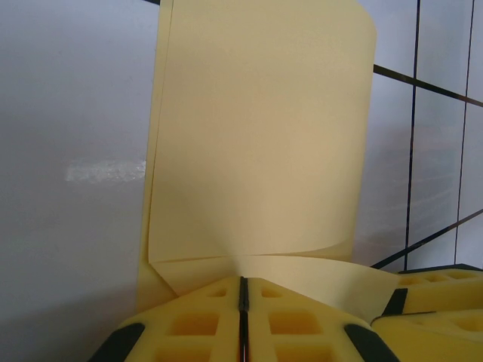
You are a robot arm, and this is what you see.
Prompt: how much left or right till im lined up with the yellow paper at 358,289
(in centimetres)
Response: 4.9 centimeters right, approximately.

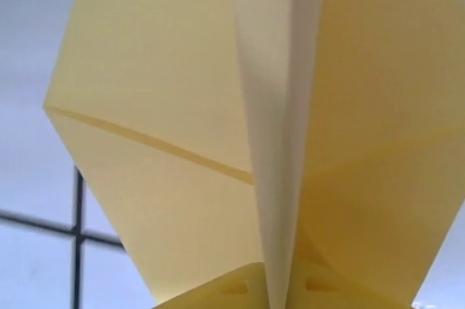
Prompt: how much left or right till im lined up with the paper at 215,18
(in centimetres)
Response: 1.2 centimeters left, approximately.

